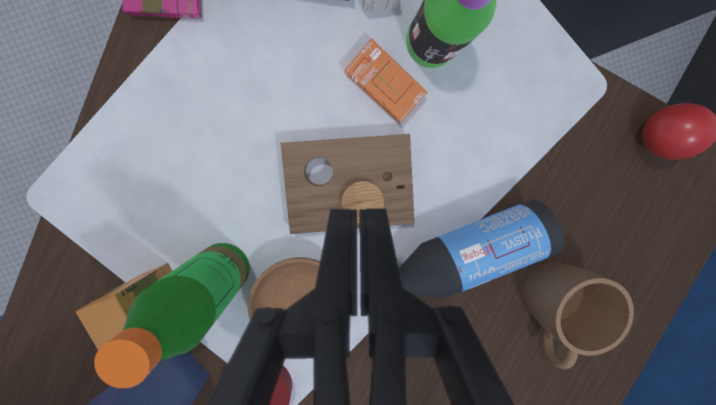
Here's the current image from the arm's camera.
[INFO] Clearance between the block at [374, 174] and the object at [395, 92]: 1.2 cm
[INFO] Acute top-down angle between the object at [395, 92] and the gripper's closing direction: 42 degrees
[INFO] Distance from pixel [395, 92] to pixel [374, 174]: 8.4 cm
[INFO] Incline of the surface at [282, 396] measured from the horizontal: 0 degrees
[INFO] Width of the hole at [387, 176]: 1.0 cm
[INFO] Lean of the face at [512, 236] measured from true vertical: 63 degrees
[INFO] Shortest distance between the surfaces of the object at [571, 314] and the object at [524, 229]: 2.3 cm
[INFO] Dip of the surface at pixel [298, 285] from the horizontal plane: 0 degrees
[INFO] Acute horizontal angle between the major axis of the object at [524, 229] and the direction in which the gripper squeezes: 21 degrees
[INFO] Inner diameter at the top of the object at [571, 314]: 7.0 cm
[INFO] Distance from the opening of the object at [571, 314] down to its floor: 5.6 cm
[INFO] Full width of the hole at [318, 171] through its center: 2.9 cm
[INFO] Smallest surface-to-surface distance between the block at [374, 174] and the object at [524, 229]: 2.1 cm
